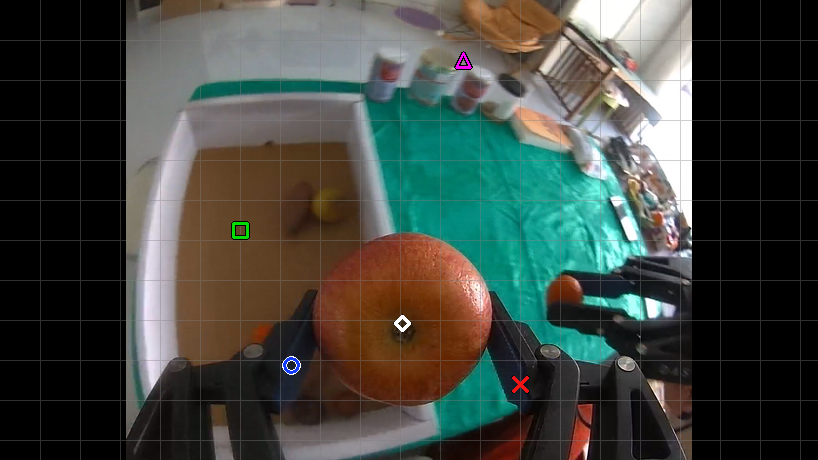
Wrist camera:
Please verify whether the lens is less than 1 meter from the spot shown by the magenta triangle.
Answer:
Nope
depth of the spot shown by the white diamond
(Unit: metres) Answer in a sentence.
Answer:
The distance between the lens and the spot shown by the white diamond is 0.088 meters.
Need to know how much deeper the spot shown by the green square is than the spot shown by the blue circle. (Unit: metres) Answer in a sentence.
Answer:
The camera's distance to the spot shown by the green square is greater than its distance to the spot shown by the blue circle by 0.273 meters.
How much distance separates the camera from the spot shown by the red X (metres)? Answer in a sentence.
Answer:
The camera's distance to the spot shown by the red X comes out to 0.072 meters.
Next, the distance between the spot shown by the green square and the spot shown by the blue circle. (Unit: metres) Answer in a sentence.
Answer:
The direct distance between the spot shown by the green square and the spot shown by the blue circle works out to 0.343 meters.
